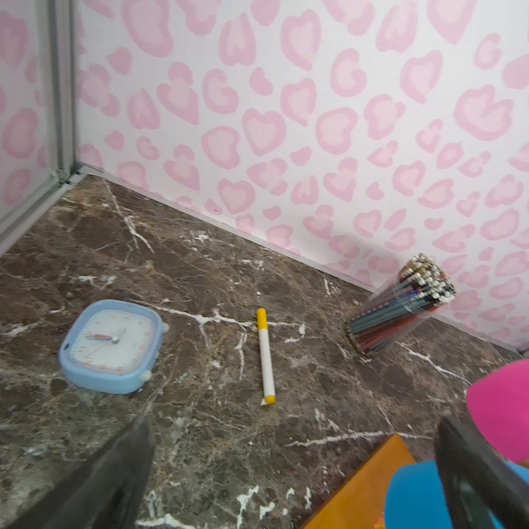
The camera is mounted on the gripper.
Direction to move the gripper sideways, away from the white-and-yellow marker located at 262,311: right.
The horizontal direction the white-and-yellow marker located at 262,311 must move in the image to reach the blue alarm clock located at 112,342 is left.
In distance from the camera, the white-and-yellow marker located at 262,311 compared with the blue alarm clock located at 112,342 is farther.
